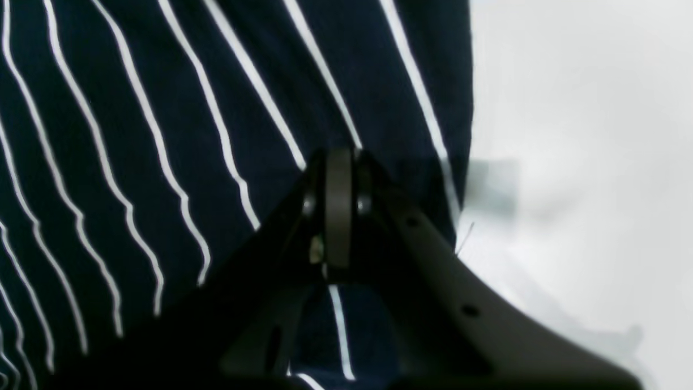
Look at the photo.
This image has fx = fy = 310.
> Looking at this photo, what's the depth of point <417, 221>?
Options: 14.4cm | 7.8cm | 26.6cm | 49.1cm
7.8cm
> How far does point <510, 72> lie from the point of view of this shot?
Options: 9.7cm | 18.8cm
9.7cm
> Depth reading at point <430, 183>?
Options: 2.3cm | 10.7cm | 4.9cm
10.7cm
